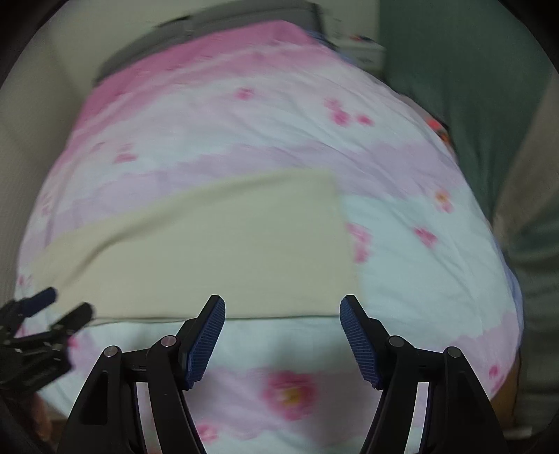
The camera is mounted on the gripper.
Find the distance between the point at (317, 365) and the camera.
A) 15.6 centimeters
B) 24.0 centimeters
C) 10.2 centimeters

B) 24.0 centimeters

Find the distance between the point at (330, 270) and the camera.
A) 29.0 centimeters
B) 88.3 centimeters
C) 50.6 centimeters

A) 29.0 centimeters

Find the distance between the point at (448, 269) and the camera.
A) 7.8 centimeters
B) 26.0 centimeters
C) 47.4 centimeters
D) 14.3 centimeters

B) 26.0 centimeters

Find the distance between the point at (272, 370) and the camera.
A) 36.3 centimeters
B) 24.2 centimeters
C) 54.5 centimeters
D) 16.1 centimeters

B) 24.2 centimeters

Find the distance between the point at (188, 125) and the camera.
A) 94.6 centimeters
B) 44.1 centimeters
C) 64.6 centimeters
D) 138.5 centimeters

B) 44.1 centimeters

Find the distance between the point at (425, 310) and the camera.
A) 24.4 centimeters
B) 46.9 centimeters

A) 24.4 centimeters

